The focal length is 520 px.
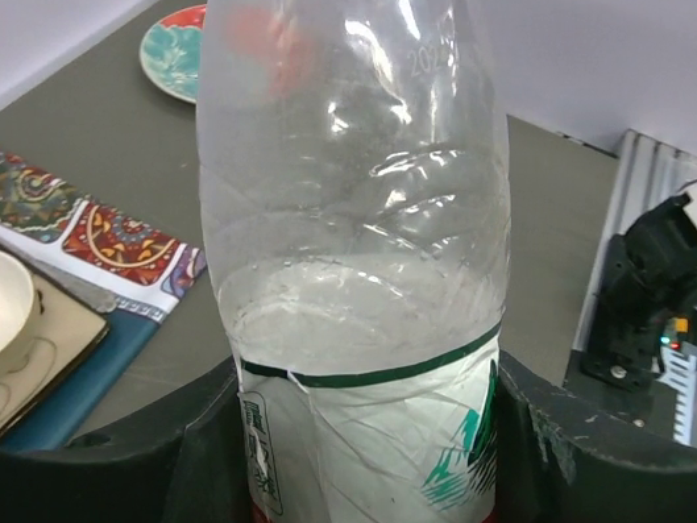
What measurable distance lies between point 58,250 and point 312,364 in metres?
0.53

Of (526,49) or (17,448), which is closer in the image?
(17,448)

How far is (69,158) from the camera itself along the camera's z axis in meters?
0.59

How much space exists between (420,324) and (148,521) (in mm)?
45

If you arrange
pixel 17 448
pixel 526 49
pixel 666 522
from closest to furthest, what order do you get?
pixel 666 522, pixel 17 448, pixel 526 49

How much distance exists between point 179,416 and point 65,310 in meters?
0.44

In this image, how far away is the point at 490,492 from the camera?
0.10 m

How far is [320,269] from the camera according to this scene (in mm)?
80

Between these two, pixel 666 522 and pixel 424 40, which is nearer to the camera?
pixel 666 522

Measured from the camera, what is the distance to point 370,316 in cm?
7.7

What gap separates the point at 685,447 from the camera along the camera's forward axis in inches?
2.71

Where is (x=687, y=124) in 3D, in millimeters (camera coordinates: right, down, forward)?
(465, -189, 688)

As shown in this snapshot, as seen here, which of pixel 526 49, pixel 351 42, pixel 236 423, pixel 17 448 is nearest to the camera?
pixel 351 42

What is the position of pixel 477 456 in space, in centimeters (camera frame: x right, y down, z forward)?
(2.2, 3.4, 8.7)

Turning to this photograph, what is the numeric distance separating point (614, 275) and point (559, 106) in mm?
323

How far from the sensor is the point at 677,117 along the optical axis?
0.69 meters

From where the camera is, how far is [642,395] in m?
0.49

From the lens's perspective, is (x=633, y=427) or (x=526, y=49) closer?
(x=633, y=427)

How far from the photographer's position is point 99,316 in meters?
0.46

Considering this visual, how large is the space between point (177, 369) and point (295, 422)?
1.379ft

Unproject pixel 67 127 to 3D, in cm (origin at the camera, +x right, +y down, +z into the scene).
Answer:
(-32.9, -15.7, 61.9)

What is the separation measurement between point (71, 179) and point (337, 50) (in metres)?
0.58

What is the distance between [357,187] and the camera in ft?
0.26
